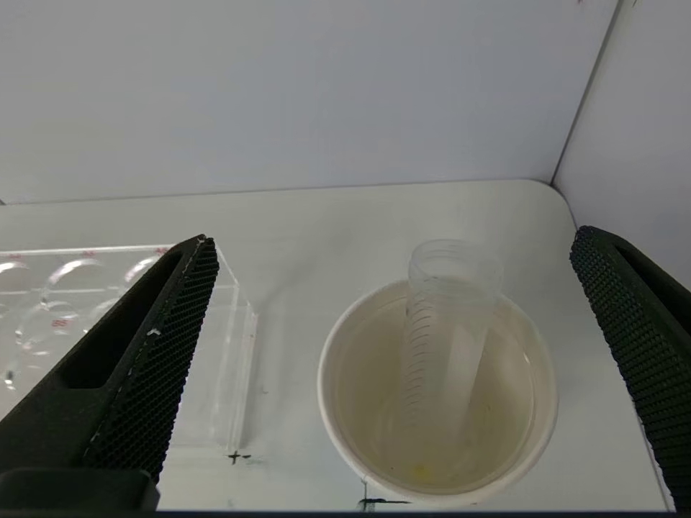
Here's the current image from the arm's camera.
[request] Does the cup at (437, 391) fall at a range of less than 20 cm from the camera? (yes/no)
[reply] yes
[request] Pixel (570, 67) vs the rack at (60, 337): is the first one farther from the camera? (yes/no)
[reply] yes
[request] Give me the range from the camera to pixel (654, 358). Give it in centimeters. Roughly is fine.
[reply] 9
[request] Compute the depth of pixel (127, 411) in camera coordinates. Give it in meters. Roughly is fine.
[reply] 0.08
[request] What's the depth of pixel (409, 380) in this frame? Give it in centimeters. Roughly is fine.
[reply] 17
